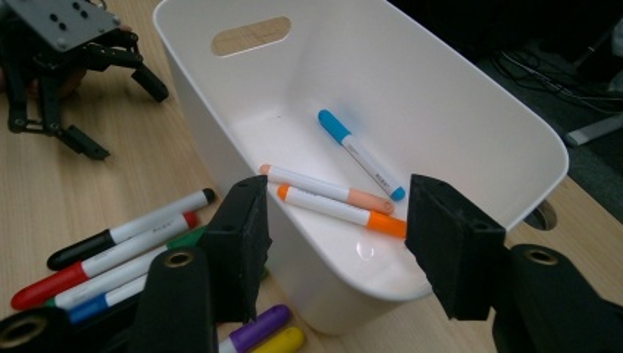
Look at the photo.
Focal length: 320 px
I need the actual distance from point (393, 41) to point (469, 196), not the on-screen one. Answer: approximately 14.9cm
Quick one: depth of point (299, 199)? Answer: approximately 30.6cm
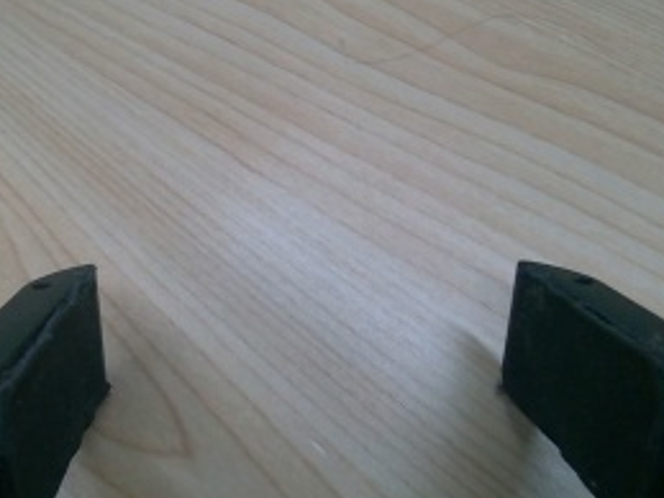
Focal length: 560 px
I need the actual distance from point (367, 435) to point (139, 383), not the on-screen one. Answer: approximately 4.2cm
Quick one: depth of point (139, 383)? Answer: approximately 9.9cm
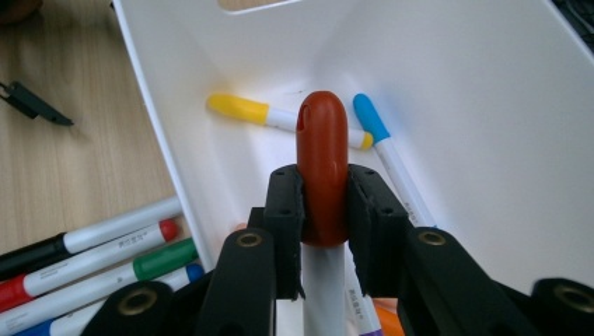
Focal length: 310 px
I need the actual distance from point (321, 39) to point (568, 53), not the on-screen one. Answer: approximately 15.4cm
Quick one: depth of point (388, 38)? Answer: approximately 23.1cm
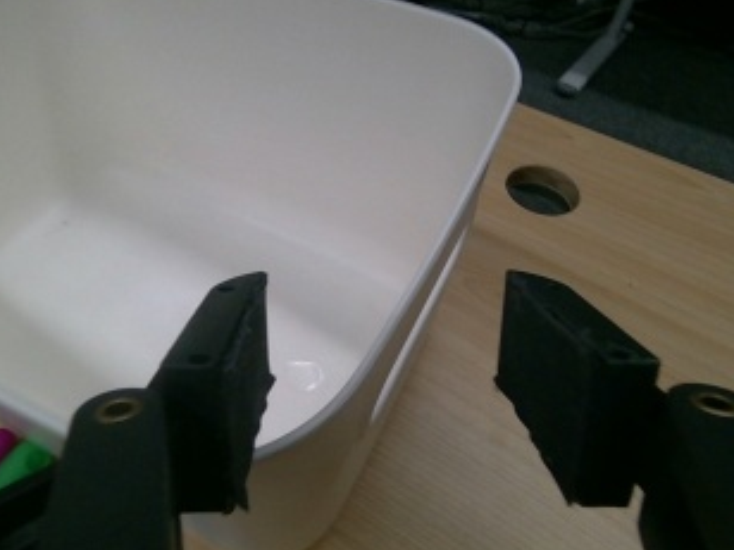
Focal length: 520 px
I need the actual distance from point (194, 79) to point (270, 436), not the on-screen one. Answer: approximately 18.5cm
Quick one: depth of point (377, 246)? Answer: approximately 28.8cm
